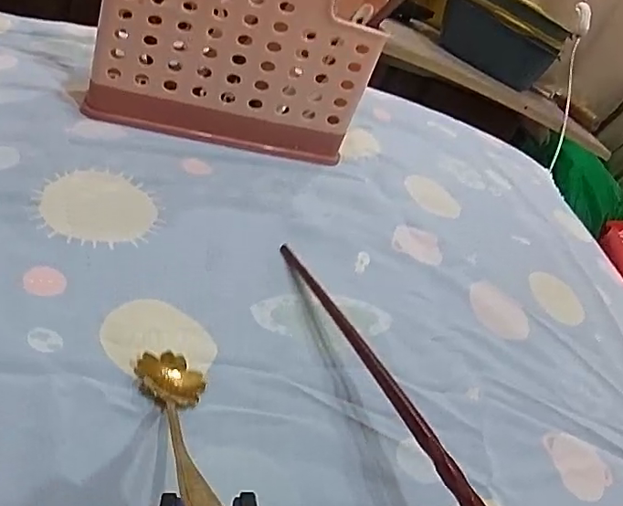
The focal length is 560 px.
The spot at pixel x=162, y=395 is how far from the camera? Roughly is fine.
About 20 centimetres

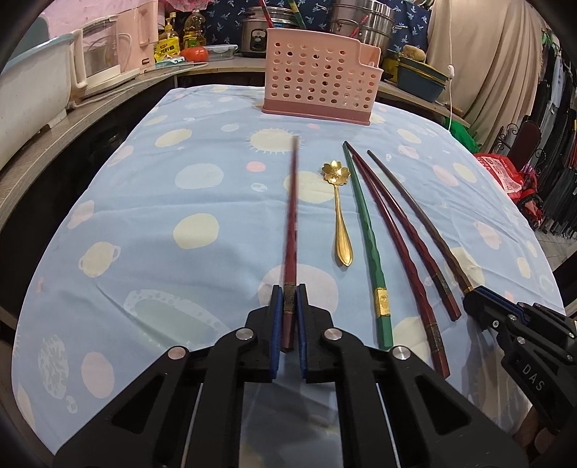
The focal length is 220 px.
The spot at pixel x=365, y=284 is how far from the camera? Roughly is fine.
About 14 centimetres

